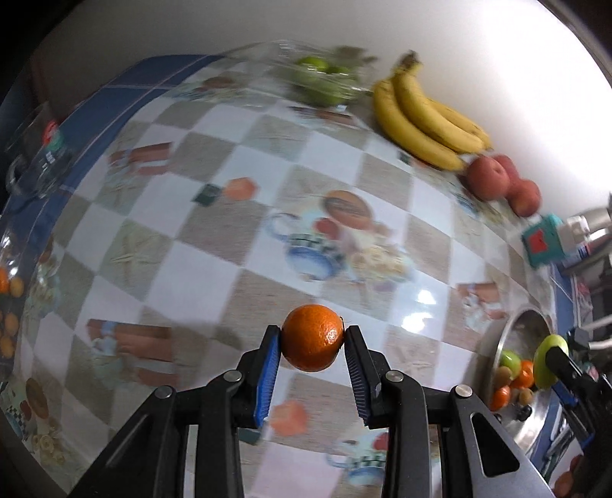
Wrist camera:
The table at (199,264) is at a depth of 18 cm.
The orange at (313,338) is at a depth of 11 cm.
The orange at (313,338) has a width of 3 cm.
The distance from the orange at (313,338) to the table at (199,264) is 12 cm.
